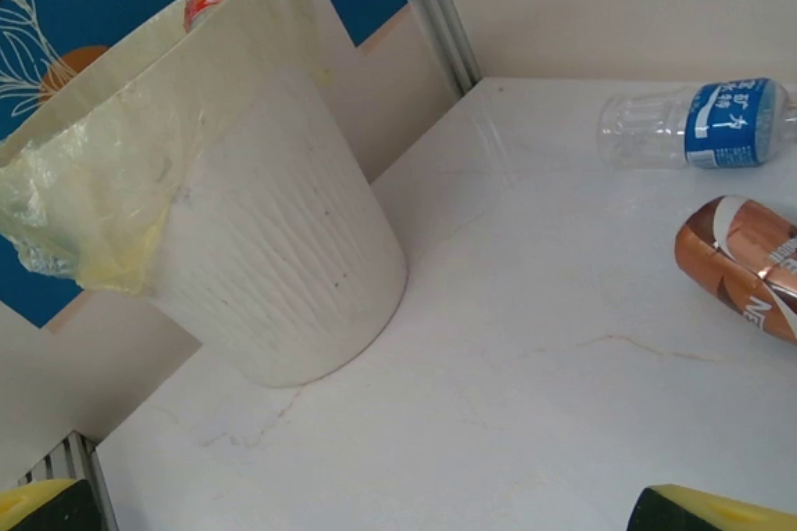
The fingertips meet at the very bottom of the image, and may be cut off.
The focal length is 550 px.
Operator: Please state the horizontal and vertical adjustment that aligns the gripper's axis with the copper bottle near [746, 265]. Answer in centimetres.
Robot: right by 22.7 centimetres, then down by 4.6 centimetres
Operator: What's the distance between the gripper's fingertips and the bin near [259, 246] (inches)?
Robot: 13.3 inches
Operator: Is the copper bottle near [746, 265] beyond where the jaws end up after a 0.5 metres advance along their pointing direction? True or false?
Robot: false
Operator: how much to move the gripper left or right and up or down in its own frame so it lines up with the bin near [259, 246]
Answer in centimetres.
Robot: left by 7.6 centimetres, then down by 6.7 centimetres
